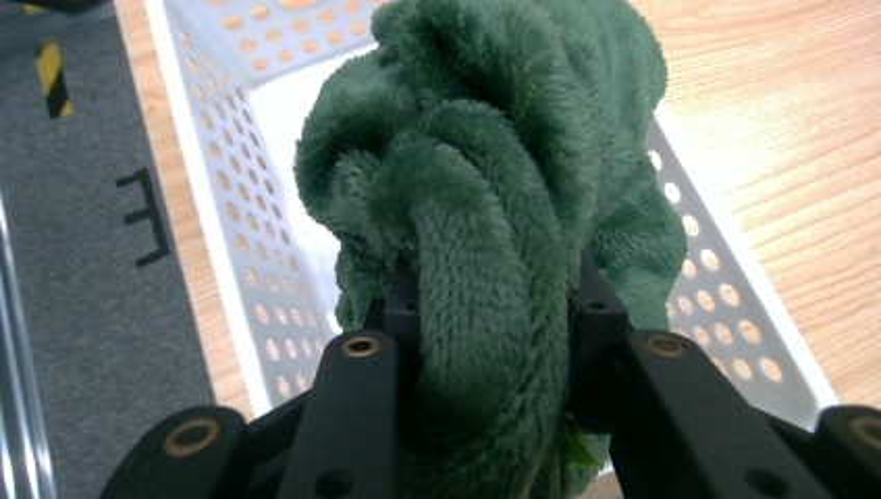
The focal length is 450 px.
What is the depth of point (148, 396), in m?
0.81
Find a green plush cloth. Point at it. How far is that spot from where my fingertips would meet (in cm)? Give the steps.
Where the fingertips would meet: pixel (479, 279), depth ≈ 11.4 cm
Green plush cloth: pixel (489, 208), depth ≈ 6.8 cm
Ahead = object depth − fingertip depth = 6.8 − 11.4 = -4.6 cm
Right of the fingertips ≈ -0.2 cm
Down from the fingertips ≈ -1.4 cm
Total distance = √(ahead² + right² + down²) = √((-4.6)² + (-0.2)² + (-1.4)²) = 4.8 cm
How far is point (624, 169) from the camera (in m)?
0.10
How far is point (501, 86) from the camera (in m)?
0.08
